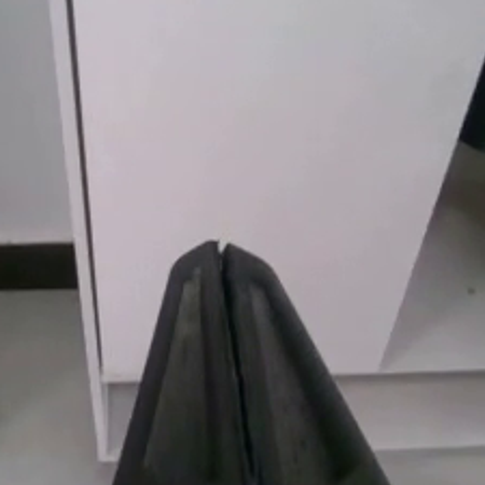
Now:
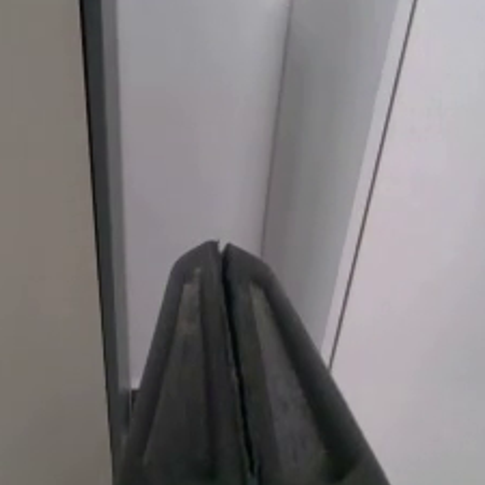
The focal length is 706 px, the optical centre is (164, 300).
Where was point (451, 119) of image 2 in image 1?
out of view
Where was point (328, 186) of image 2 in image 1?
out of view
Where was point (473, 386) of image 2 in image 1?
[285, 139]
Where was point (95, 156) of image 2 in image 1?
out of view
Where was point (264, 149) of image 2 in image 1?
out of view
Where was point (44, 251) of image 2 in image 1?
out of view
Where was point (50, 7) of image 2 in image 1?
out of view
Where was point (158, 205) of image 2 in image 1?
out of view
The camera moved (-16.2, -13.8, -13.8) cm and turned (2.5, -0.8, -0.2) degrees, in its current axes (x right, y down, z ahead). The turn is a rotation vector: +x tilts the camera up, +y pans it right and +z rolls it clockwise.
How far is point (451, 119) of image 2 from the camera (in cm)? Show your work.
Same point in image 1: out of view, so can't triangulate
Depth by eye ≈ 38.4 cm
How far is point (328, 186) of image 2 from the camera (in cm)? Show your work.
Same point in image 1: out of view, so can't triangulate
Depth by eye ≈ 47.3 cm
